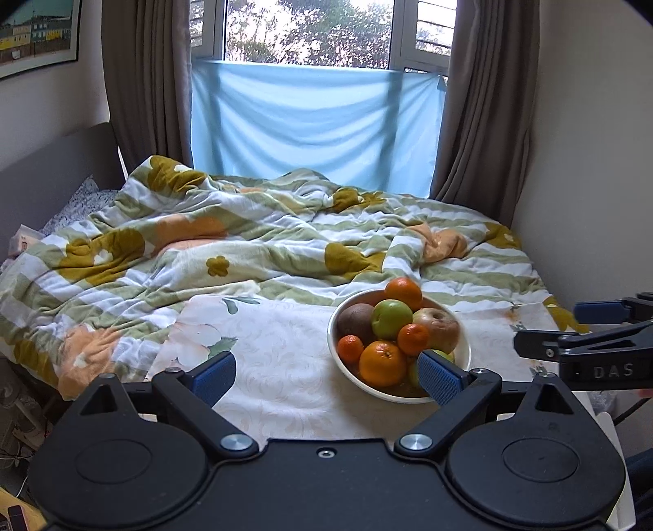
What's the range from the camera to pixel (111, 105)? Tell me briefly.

Pixel (111, 105) is at a depth of 107.8 cm.

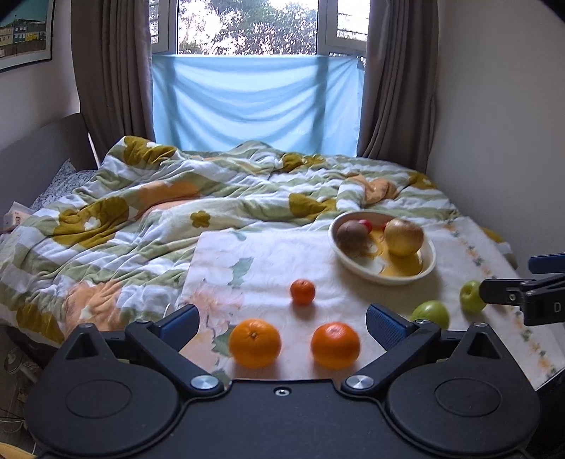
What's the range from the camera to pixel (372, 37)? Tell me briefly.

Pixel (372, 37) is at a depth of 103.6 cm.

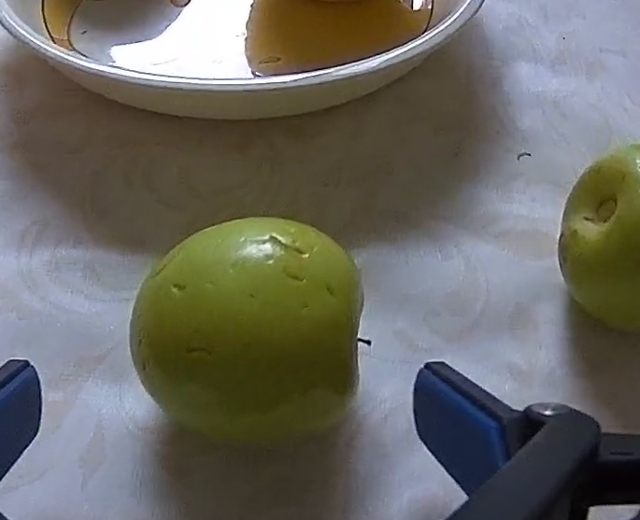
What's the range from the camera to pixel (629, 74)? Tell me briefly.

Pixel (629, 74) is at a depth of 26.5 cm.

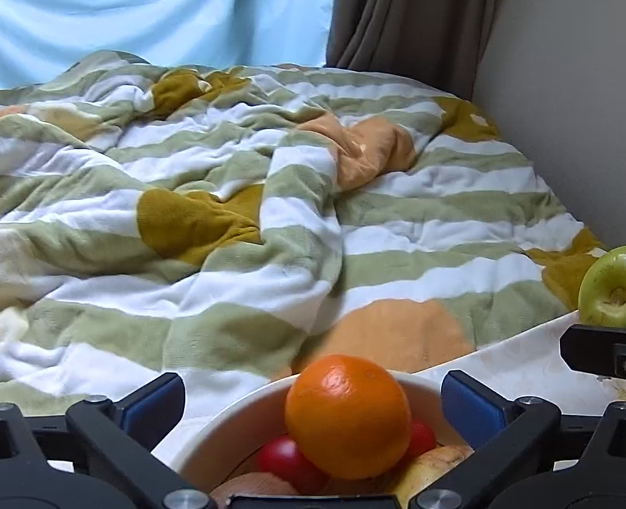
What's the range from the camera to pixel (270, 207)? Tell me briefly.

Pixel (270, 207) is at a depth of 55.5 cm.

